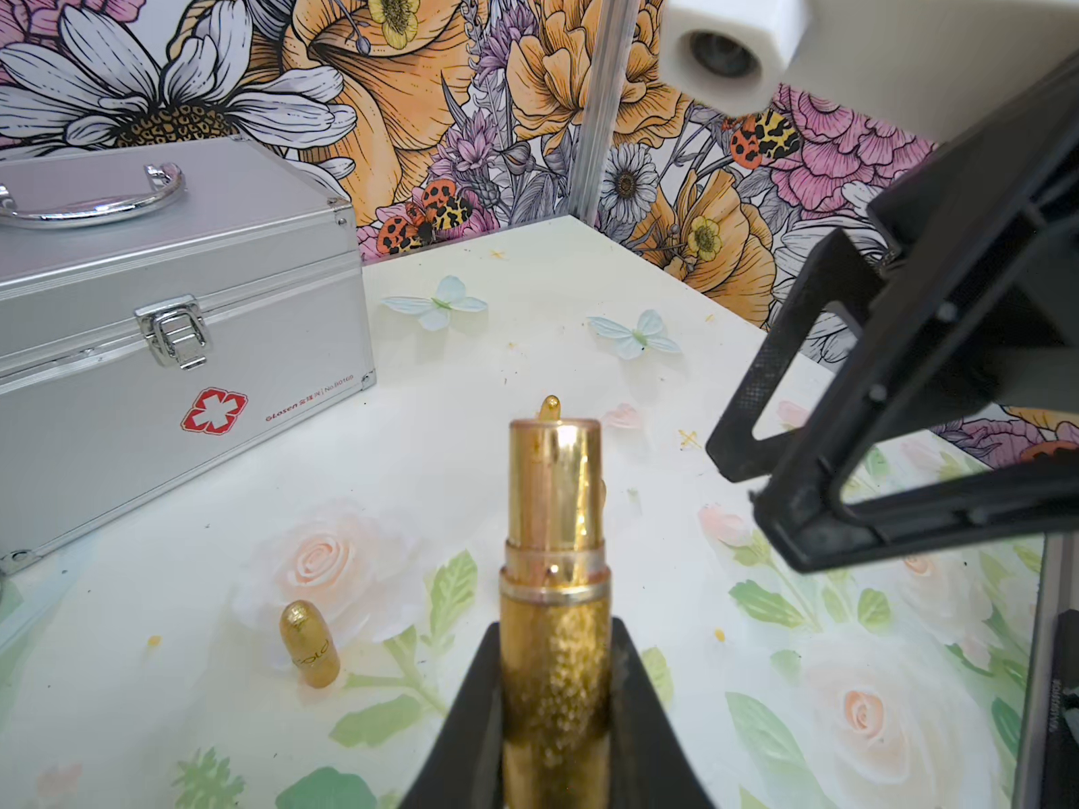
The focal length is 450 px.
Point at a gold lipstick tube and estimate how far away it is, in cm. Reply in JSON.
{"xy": [557, 571], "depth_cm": 7.3}
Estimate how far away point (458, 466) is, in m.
0.384
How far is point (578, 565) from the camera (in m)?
0.074
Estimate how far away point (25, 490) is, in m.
0.258
